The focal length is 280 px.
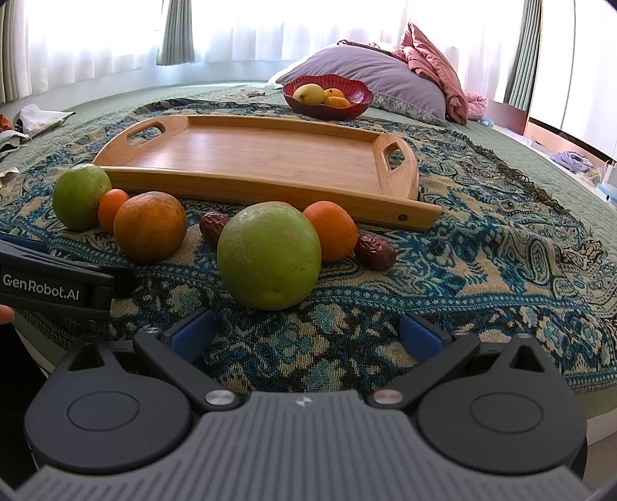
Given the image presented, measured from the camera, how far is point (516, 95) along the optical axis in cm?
122.0

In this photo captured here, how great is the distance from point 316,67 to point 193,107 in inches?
23.72

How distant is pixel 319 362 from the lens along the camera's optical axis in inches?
5.00

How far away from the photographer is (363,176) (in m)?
0.295

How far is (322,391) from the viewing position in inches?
4.57

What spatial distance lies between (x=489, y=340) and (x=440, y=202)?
0.179m

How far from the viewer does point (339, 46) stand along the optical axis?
0.988 m

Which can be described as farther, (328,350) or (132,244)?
(132,244)

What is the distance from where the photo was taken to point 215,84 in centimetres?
138.6

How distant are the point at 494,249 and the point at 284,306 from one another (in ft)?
0.588

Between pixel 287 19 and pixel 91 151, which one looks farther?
pixel 287 19

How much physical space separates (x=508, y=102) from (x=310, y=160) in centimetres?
176.8

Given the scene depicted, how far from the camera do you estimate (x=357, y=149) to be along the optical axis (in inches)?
14.74

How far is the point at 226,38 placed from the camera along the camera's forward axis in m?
1.431

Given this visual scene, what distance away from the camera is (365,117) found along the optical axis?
0.651m

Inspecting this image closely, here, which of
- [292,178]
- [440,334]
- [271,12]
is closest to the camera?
[440,334]

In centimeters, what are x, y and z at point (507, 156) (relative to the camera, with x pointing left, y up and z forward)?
(-53.5, 23.5, 59.6)

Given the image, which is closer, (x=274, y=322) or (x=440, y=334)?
(x=440, y=334)

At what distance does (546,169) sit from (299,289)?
0.867 m

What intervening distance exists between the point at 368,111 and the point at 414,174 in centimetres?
65.7

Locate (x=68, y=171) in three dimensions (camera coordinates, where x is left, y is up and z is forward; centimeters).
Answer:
(19.4, 6.1, 17.1)

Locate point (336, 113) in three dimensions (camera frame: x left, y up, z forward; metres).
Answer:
(-0.067, 0.282, 0.570)

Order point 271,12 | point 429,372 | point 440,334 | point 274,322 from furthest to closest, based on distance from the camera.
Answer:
point 271,12, point 274,322, point 440,334, point 429,372
